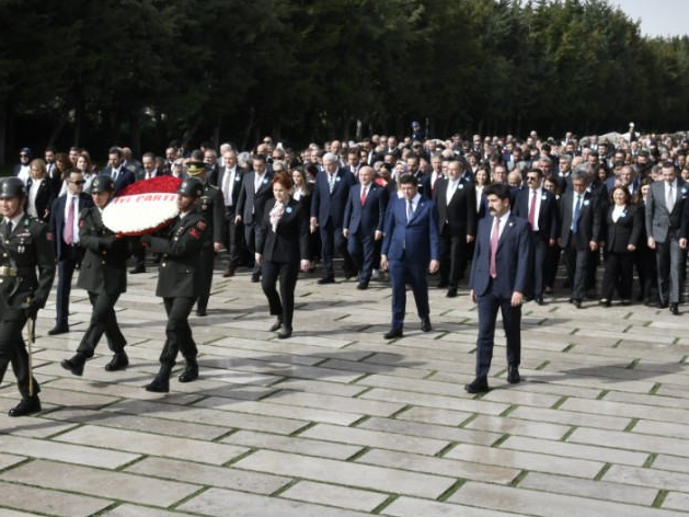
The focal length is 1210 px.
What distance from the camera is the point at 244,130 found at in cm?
4555

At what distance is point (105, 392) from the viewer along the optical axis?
1007 centimetres

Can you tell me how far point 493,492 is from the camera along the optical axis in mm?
7492

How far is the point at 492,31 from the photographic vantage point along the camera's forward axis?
70.6 meters

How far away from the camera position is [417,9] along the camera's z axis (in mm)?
55038

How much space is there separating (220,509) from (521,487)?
1909 millimetres

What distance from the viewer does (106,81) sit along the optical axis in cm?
3221

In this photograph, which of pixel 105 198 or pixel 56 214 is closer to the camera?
pixel 105 198

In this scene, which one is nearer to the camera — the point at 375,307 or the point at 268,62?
the point at 375,307

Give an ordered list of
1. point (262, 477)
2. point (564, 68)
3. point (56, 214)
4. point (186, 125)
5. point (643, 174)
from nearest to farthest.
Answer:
point (262, 477) → point (56, 214) → point (643, 174) → point (186, 125) → point (564, 68)

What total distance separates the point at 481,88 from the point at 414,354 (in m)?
54.8

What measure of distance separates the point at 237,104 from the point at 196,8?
7149 mm

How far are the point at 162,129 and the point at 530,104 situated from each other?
37137mm

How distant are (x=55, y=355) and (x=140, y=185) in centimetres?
212

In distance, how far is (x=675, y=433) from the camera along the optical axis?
9014mm

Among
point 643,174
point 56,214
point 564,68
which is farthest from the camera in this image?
point 564,68

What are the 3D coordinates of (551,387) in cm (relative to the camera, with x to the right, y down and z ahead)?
(181, 112, 1052)

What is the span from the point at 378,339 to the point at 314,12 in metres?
33.5

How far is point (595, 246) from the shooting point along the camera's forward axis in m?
15.3

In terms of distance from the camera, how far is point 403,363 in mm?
11481

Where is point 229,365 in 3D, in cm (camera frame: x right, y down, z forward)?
(-107, 99, 1124)

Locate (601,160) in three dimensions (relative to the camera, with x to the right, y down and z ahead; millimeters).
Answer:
(4580, -1744, 21439)

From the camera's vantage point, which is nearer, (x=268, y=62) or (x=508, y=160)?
(x=508, y=160)
